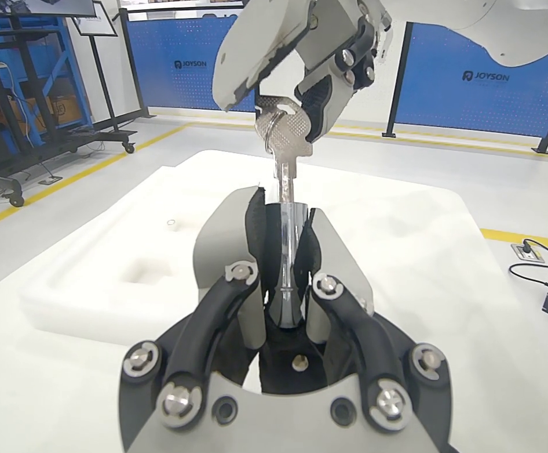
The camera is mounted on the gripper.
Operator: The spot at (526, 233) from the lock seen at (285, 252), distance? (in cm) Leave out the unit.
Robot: 188.2
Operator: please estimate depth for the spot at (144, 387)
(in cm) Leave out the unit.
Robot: 6.8
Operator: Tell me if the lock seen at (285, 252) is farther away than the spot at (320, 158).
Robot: Nope.
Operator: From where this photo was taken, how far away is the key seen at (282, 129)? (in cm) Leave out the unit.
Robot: 13.2
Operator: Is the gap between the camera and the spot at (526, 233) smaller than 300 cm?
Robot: Yep.
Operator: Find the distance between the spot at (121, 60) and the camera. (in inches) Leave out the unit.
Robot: 119.6
